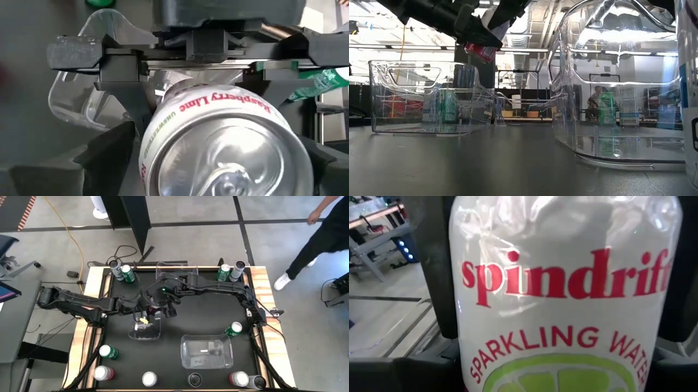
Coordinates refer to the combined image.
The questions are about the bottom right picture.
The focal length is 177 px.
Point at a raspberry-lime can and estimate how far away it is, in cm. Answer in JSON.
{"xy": [564, 299], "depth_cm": 4.8}
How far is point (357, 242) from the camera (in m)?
2.461
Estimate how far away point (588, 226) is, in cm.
4.4
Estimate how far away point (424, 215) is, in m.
0.057
